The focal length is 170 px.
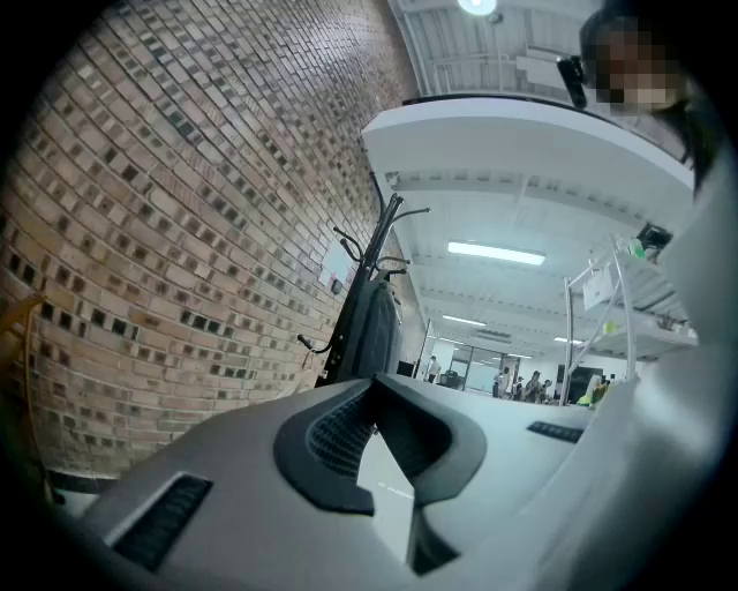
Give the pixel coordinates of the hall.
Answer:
(509,381)

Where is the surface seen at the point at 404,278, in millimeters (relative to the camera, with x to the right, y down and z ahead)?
(535, -195, 2791)

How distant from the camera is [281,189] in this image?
70.2 centimetres

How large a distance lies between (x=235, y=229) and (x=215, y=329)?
0.410 m

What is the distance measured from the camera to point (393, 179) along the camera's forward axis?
5.266 ft

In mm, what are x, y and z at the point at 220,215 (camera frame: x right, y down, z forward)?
(-562, -282, 499)

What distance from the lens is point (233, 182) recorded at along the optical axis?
0.504 meters

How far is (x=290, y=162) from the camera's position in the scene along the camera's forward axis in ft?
2.272

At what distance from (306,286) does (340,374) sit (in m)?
0.715

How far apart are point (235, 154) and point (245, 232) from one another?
0.324m

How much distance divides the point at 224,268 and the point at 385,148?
4.583 feet

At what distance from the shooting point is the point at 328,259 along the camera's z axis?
110.7 cm

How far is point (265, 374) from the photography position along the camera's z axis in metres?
0.798

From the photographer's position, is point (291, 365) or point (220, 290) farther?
point (291, 365)

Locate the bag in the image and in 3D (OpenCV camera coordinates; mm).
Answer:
[375,329], at (9, 89, 391)

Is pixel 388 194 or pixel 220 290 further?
pixel 388 194

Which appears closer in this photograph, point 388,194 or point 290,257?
point 290,257

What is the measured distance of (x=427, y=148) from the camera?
1.071 metres

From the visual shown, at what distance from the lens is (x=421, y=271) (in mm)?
3428
